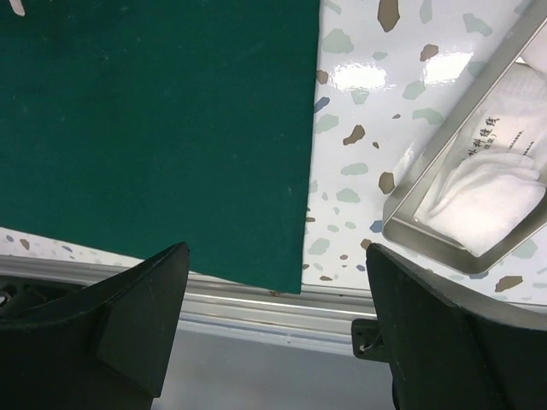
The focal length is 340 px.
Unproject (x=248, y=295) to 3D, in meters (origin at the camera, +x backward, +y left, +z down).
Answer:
(-0.411, 0.039, 0.104)

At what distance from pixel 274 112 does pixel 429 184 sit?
0.418ft

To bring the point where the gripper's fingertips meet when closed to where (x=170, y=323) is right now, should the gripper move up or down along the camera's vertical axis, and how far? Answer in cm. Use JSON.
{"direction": "down", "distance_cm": 2.5}

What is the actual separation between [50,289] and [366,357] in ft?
1.597

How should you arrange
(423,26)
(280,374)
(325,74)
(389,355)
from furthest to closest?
(280,374), (325,74), (423,26), (389,355)

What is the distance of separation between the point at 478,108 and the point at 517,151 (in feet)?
0.135

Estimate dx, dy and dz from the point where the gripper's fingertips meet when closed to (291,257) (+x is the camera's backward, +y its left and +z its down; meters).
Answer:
(-0.192, -0.013, 0.030)

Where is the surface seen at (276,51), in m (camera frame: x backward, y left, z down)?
(-0.220, 0.003, -0.104)

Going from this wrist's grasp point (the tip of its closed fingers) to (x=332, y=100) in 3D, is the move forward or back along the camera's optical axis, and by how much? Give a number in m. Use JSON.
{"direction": "forward", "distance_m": 0.083}

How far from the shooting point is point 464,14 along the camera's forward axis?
0.183 m

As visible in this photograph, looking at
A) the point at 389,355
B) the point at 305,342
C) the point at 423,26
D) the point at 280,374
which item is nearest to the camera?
the point at 389,355

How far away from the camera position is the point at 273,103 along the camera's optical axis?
24.4cm

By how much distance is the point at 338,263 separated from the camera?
0.333 meters

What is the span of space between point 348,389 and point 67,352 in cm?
49.9

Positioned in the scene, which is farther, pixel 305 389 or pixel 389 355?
pixel 305 389

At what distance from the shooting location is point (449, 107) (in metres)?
0.215

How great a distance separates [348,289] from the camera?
0.354 metres

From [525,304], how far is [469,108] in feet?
0.689

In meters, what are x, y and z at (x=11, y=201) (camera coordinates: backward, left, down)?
(-0.415, 0.336, -0.012)

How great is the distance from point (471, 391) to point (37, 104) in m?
0.378

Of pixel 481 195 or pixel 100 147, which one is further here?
pixel 100 147

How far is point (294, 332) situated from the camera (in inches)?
17.01

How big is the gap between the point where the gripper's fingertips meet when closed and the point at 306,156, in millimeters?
132

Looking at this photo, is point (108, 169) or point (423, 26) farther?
point (108, 169)

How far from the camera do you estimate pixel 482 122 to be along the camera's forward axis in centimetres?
20.9

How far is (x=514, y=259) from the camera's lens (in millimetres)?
274

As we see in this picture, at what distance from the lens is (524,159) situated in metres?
0.214
